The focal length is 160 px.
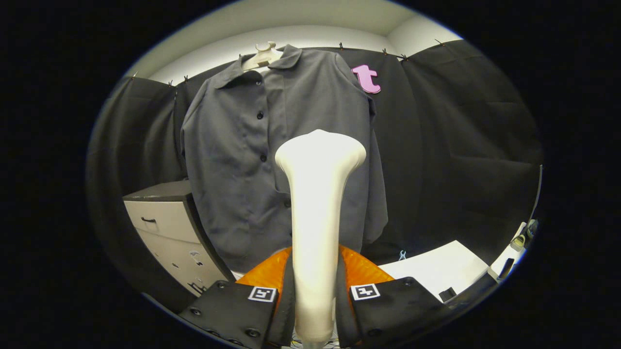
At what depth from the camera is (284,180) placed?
0.941ft

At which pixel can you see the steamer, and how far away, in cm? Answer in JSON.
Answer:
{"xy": [318, 203], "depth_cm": 12.1}

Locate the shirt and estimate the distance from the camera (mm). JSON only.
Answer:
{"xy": [242, 159], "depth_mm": 291}

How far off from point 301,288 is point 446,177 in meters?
1.024

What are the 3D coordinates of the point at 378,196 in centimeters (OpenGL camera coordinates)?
(16.1, -5.7, -37.0)

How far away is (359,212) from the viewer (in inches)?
12.55

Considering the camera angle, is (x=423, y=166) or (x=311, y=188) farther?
(x=423, y=166)

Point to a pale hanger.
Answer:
[262,55]

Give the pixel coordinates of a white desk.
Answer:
(436, 266)

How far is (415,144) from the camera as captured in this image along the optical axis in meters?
0.812

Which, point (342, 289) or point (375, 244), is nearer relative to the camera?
point (342, 289)

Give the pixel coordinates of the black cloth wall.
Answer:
[460, 145]

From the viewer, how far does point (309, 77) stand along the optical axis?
27.5cm

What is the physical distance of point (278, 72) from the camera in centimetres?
26.5

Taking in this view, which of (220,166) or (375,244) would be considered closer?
(220,166)

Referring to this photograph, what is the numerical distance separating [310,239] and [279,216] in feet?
0.650

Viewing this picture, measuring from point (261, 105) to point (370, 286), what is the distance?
34.7cm

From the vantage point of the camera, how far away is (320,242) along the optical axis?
107 millimetres

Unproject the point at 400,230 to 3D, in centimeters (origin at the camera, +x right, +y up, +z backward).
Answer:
(58.3, -41.7, -89.1)

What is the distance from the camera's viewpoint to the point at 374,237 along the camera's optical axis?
0.409 metres

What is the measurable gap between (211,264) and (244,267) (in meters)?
0.145

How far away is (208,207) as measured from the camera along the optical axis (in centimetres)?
28.5

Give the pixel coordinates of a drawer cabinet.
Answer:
(165, 218)
